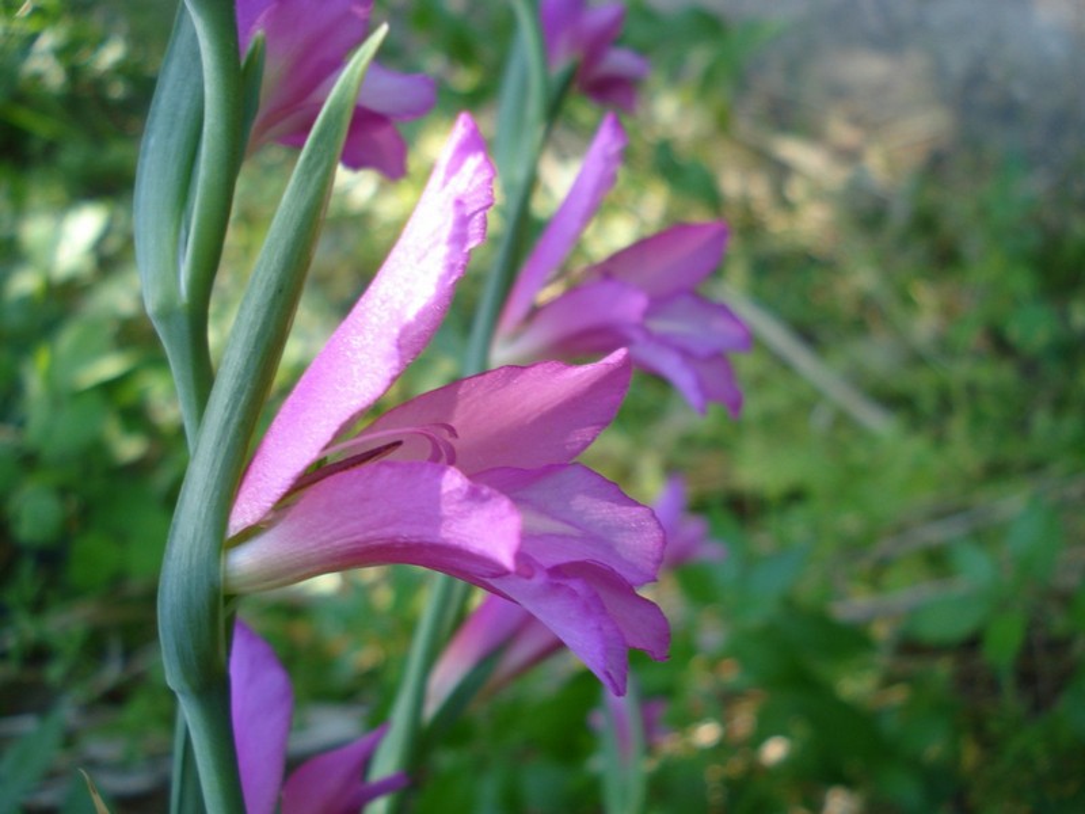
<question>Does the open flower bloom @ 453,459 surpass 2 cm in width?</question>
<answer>Yes.</answer>
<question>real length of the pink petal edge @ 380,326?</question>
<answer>At full length, the pink petal edge @ 380,326 measures close to 3.9 cm.</answer>
